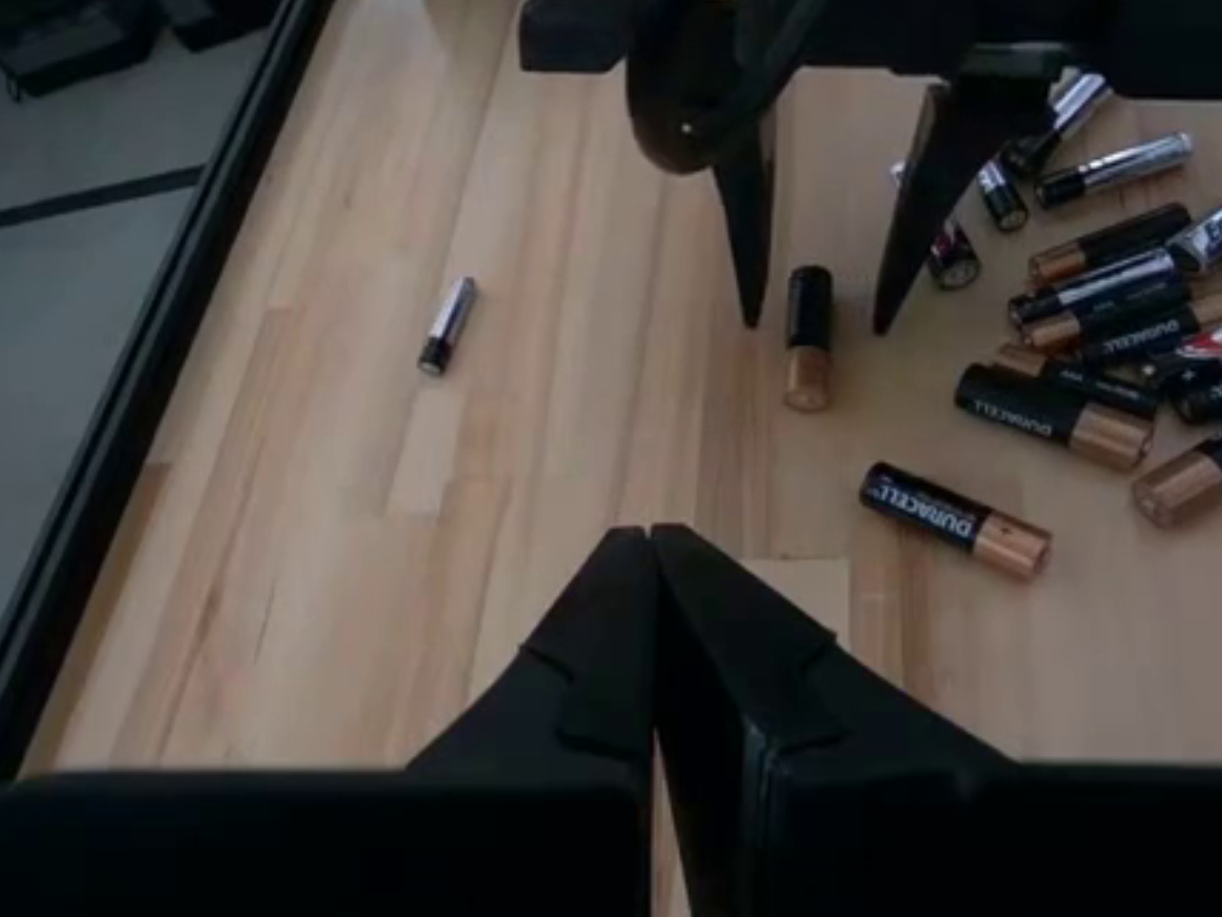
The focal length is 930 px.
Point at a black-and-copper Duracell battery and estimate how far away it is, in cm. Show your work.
Pixel: (1009, 544)
Opposite edges: (863, 482), (1046, 561)
Apparent span = √((1046 - 863)² + (561 - 482)²) = 199 px
True span ≈ 4.9 cm
Depth = focal length × true span / apparent span = 930 × 4.9 / 199 = 22.9 cm
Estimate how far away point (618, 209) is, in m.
0.367
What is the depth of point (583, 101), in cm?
41.1
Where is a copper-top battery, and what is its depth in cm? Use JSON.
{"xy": [1003, 398], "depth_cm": 25.5}
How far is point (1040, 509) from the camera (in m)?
0.247
